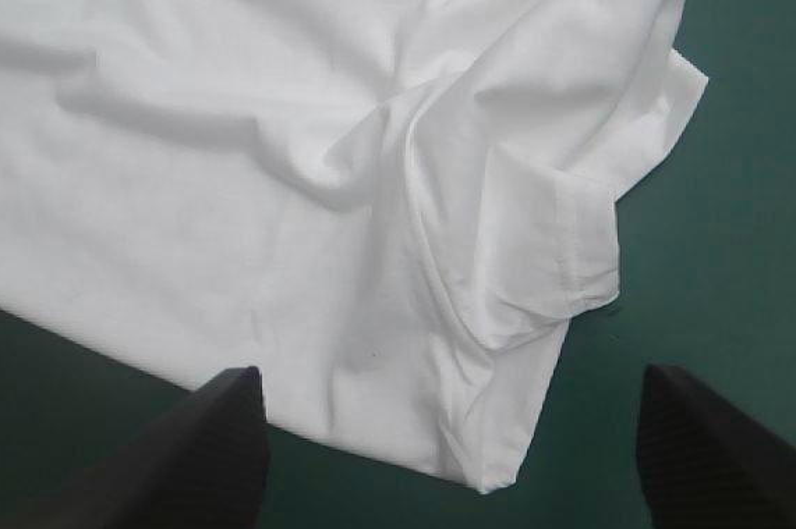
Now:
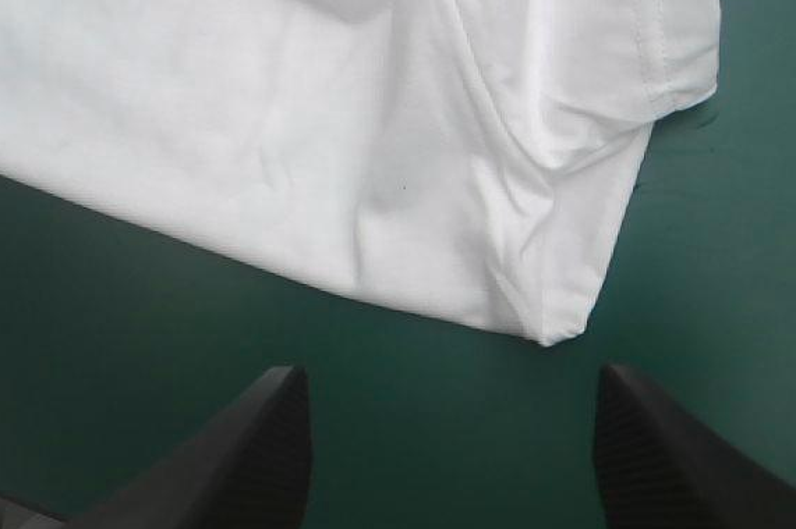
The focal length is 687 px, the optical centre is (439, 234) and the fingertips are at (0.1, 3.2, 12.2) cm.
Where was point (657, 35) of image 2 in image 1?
[573, 258]
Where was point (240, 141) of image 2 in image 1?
[236, 302]
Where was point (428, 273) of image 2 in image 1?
[389, 426]
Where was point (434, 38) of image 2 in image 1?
[404, 247]
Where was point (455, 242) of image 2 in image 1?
[412, 402]
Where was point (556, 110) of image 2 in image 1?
[498, 304]
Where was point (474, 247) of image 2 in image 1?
[428, 407]
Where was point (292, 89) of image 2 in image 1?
[283, 262]
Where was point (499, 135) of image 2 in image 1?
[452, 322]
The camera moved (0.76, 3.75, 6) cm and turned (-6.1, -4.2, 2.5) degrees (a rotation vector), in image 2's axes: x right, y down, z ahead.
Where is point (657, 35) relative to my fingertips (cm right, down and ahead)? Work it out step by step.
Same point in image 1: (573, 258)
Lens distortion: small
With the camera's turn undone = (573, 258) rotated by (6.1, 4.2, -2.5) degrees = (626, 177)
Shift in y = 177 − 35 = 142 px
Pixels from centre = 177 − 234 = -57 px
Depth = (focal length × move down − pixels from centre × move ahead) ÷ shift = (687 × 3.75 − (-57) × 6) ÷ 142 = (2576.25 − (-342)) ÷ 142 = 2918.25 ÷ 142 = 20.6 cm
Right of the camera = (x − centre x) × depth ÷ focal length = (657 − 439) × 20.6 ÷ 687 = 6.5 cm
Down from the camera = (y − centre y) × depth ÷ focal length = (35 − 234) × 20.6 ÷ 687 = -6.0 cm
Offset = (right, down, depth) − fingertips = (6.5, -6.0, 20.6) − (0.1, 3.2, 12.2) = (6.4, -9.2, 8.4) cm
Between the fingers? no
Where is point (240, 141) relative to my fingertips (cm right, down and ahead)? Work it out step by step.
Same point in image 1: (236, 302)
Lens distortion: small
With the camera's turn undone = (236, 302) rotated by (6.1, 4.2, -2.5) degrees = (292, 236)
Shift in y = 236 − 141 = 95 px
Pixels from centre = 236 − 234 = 2 px
Depth = (focal length × move down − pixels from centre × move ahead) ÷ shift = (687 × 3.75 − 2 × 6) ÷ 95 = (2576.25 − 12) ÷ 95 = 2564.25 ÷ 95 = 27.0 cm
Right of the camera = (x − centre x) × depth ÷ focal length = (240 − 439) × 27.0 ÷ 687 = -7.8 cm
Down from the camera = (y − centre y) × depth ÷ focal length = (141 − 234) × 27.0 ÷ 687 = -3.7 cm
Offset = (right, down, depth) − fingertips = (-7.8, -3.7, 27.0) − (0.1, 3.2, 12.2) = (-7.9, -6.9, 14.8) cm
Between the fingers? no
